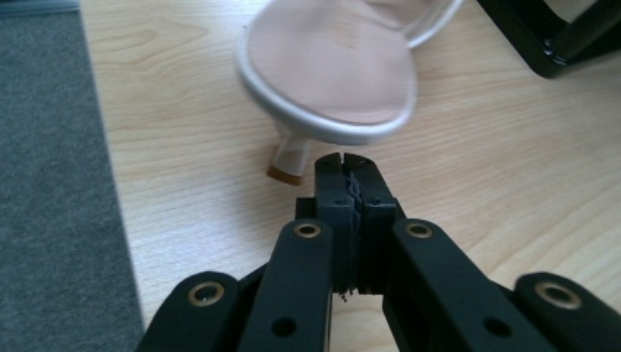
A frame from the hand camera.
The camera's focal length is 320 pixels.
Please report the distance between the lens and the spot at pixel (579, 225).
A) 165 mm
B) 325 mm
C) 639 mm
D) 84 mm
A
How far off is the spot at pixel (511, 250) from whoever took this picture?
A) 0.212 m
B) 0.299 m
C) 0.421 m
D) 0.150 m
D
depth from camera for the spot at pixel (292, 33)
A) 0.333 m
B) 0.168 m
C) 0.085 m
C
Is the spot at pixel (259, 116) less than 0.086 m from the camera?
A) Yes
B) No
B
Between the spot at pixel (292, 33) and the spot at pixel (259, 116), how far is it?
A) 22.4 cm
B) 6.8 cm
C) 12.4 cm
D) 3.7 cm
B
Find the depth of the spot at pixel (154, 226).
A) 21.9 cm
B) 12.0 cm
B
